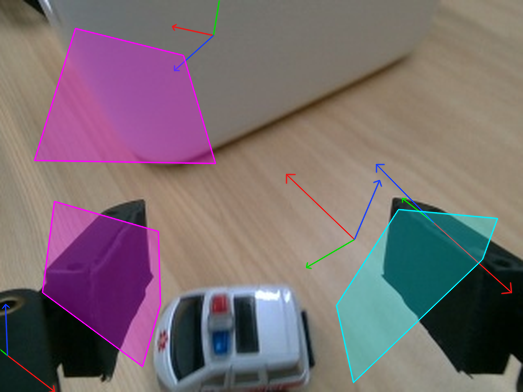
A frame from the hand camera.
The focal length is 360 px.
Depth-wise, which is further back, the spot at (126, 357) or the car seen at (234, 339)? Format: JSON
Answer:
{"result": "spot at (126, 357)"}
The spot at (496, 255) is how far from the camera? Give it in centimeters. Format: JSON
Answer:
{"result_cm": 7.1}
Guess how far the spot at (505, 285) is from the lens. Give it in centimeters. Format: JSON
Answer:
{"result_cm": 6.8}
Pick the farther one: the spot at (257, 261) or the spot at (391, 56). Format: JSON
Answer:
{"result": "spot at (391, 56)"}
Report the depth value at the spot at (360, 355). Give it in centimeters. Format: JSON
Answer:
{"result_cm": 15.9}
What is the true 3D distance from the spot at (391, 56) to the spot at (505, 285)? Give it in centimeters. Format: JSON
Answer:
{"result_cm": 22.5}
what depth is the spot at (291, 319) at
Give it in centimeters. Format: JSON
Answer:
{"result_cm": 12.9}
